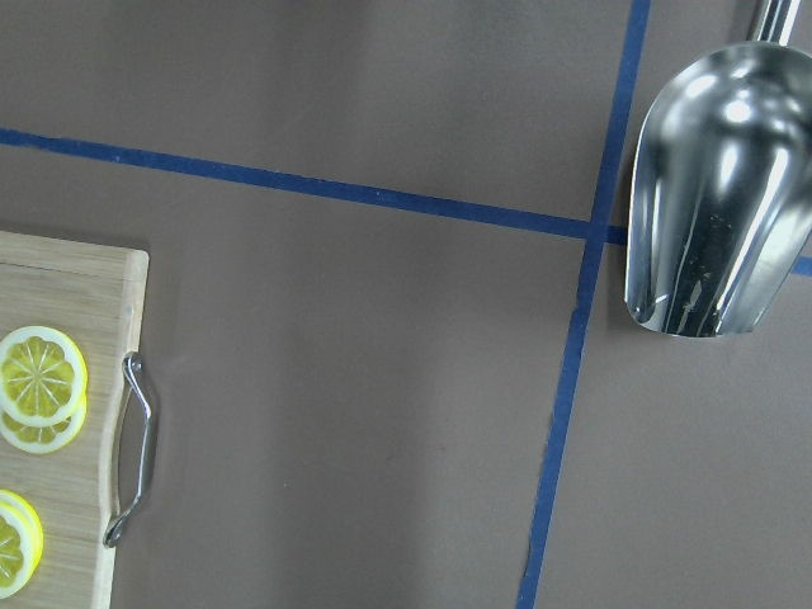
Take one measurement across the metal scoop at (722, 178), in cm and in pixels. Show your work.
Physical span ≈ 14.3 cm
Opposite edges: (713, 335), (731, 46)
Span in pixels = √((731 − 713)² + (335 − 46)²) = 290 px
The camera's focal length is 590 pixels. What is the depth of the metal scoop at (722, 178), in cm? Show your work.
Distance = focal length × physical span ÷ span in pixels = 590 × 14.3 ÷ 290 = 29.1 cm
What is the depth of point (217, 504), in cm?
36.0
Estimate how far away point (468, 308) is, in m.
0.34
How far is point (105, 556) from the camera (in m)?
0.36
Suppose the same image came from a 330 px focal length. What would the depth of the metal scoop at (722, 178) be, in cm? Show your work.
Distance = focal length × physical span ÷ span in pixels = 330 × 14.3 ÷ 290 = 16.3 cm
